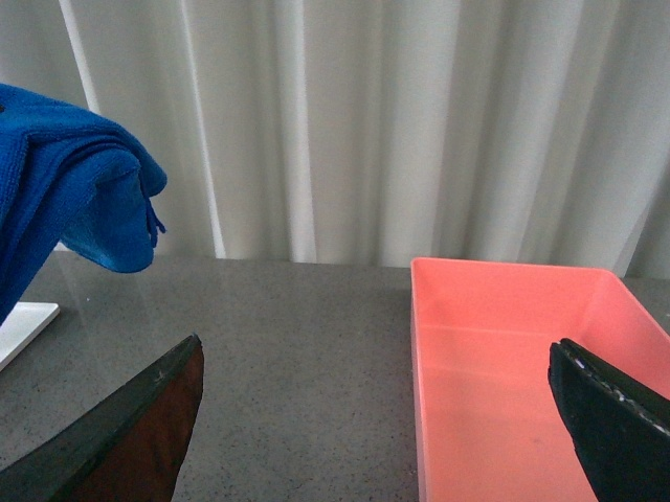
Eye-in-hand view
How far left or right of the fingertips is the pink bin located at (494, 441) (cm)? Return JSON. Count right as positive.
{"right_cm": 15.2}
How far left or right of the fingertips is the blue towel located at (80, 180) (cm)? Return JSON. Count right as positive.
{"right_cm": -16.6}
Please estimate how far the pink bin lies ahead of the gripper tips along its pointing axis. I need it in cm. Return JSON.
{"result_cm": 19.1}
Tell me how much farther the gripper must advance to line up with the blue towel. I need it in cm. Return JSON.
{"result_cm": 16.9}
